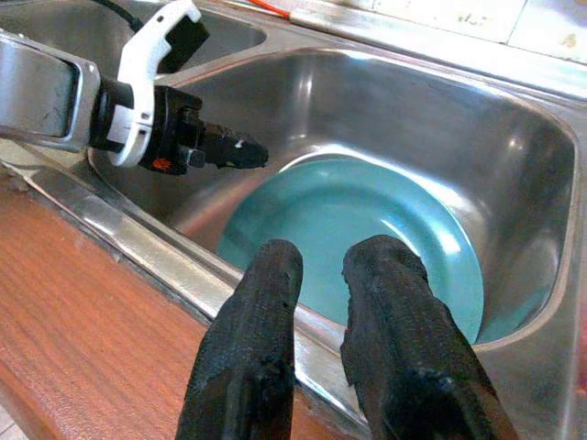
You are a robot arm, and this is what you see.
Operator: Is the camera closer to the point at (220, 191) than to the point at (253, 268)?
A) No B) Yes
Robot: A) No
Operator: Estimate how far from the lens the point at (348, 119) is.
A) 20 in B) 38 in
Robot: A) 20 in
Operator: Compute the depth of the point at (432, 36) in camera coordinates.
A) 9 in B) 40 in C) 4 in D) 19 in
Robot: D) 19 in
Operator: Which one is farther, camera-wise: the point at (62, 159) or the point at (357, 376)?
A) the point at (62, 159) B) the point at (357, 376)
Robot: A) the point at (62, 159)
